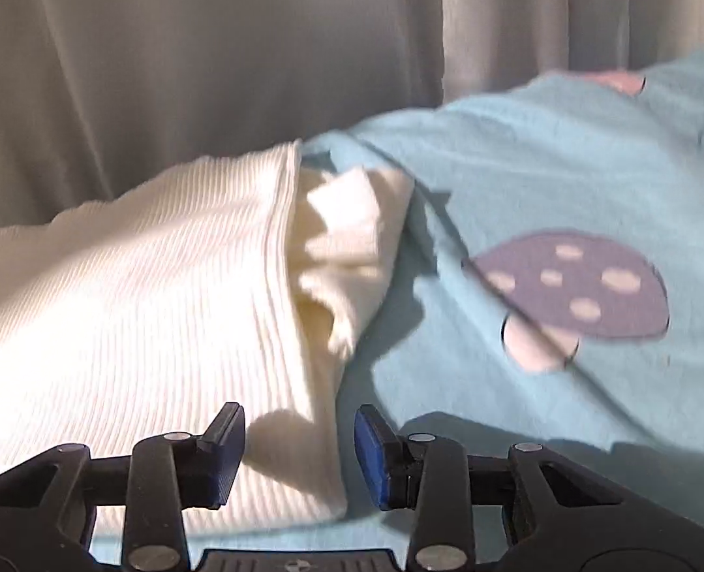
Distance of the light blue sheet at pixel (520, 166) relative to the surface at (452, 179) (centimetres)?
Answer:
~4.6 centimetres
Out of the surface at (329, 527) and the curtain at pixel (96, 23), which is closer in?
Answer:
the surface at (329, 527)
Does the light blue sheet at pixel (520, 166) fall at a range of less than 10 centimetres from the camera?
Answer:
no
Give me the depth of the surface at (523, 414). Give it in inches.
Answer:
~6.4 inches
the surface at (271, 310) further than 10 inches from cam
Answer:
no
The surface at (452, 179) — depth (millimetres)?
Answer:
~284 millimetres
